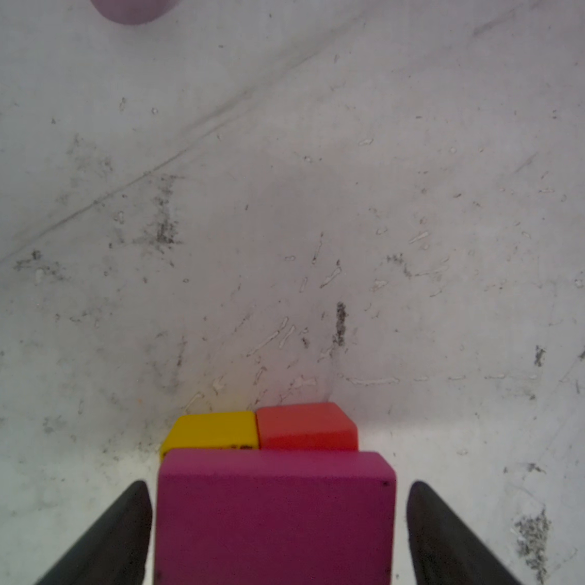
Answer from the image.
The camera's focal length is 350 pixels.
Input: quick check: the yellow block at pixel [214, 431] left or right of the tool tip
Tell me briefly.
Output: left
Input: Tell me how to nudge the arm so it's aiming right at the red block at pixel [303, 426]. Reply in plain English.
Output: 0.7 cm to the right and 0.9 cm up to line up with the red block at pixel [303, 426].
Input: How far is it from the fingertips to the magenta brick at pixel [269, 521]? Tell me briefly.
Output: Something like 0.8 cm.
